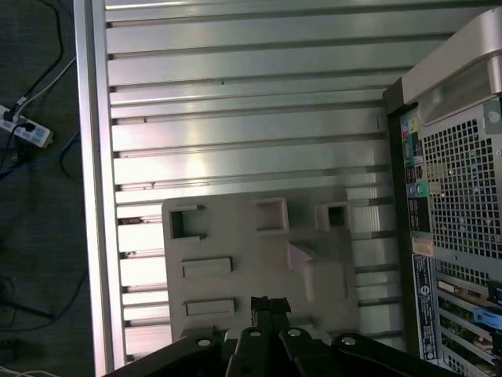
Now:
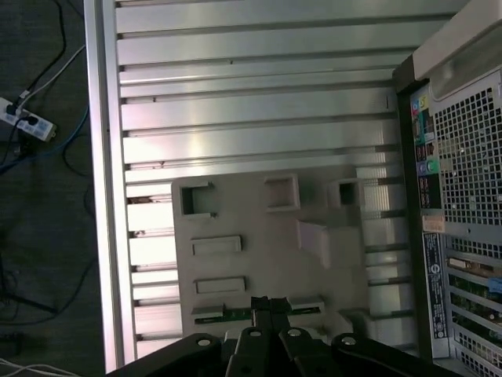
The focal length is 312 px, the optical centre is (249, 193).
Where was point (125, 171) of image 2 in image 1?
[115, 192]
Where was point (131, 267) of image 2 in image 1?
[122, 288]
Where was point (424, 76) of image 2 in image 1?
[413, 100]
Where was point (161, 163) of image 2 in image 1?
[152, 184]
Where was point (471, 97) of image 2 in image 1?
[458, 126]
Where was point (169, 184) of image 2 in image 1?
[159, 205]
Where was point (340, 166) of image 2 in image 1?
[331, 187]
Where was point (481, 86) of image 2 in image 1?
[467, 115]
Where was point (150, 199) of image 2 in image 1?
[141, 220]
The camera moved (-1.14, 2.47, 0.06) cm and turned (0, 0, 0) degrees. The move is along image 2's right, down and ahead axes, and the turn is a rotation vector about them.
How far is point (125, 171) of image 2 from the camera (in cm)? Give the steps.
Match in image 1: (115, 192)
Lens distortion: small
Without the rotation = (115, 192) rotated by (0, 0, 0) degrees = (115, 192)
Shift in y = 192 - 171 = 21 px
Pixels from centre = 192 - 193 = -1 px
Depth = (focal length × move down - pixels from centre × move ahead) / shift = (312 × 2.47 - (-1) × 0.06) / 21 = (770.64 - (-0.06)) / 21 = 770.7 / 21 = 36.7 cm
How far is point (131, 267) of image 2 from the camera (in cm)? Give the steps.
Match in image 1: (122, 288)
Lens distortion: small
Without the rotation = (122, 288) rotated by (0, 0, 0) degrees = (122, 288)
Shift in y = 288 - 267 = 21 px
Pixels from centre = 288 - 193 = 95 px
Depth = (focal length × move down - pixels from centre × move ahead) / shift = (312 × 2.47 - 95 × 0.06) / 21 = (770.64 - 5.7) / 21 = 764.94 / 21 = 36.4 cm
